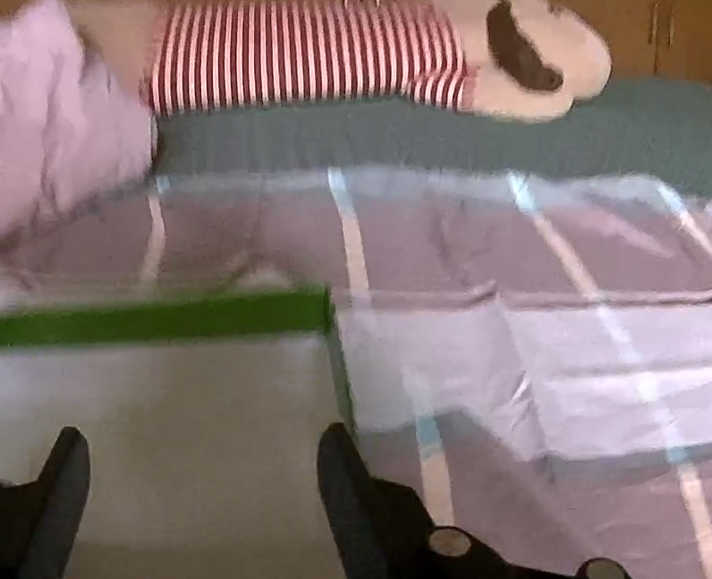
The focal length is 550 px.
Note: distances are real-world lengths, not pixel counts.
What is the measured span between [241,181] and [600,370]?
42.3 centimetres

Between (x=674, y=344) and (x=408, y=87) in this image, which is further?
(x=408, y=87)

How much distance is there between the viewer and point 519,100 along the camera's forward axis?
774 mm

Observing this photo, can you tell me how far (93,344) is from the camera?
31.1 centimetres

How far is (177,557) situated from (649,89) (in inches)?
48.28

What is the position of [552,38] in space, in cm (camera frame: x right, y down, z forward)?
(34.6, -40.0, 80.3)

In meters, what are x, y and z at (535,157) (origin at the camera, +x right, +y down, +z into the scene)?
(0.239, -0.165, 0.676)

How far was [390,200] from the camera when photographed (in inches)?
22.04

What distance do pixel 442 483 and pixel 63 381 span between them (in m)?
0.245

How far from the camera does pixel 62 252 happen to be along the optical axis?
478 millimetres

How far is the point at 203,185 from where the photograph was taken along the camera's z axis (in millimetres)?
592

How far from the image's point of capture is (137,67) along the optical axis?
0.760 meters

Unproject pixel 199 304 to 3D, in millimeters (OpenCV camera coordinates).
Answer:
(-90, 9, 309)

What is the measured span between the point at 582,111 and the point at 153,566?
2.936 feet

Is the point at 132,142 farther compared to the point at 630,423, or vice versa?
the point at 132,142

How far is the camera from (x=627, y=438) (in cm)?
31.7

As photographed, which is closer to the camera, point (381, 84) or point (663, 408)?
point (663, 408)

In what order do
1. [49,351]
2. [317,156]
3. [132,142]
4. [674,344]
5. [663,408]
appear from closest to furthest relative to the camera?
[49,351]
[663,408]
[674,344]
[132,142]
[317,156]

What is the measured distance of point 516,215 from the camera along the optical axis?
0.541 metres

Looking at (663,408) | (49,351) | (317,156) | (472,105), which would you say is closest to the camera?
(49,351)

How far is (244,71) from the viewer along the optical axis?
31.74 inches

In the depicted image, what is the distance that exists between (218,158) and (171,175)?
0.231ft

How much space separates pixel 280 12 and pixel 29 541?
926 mm
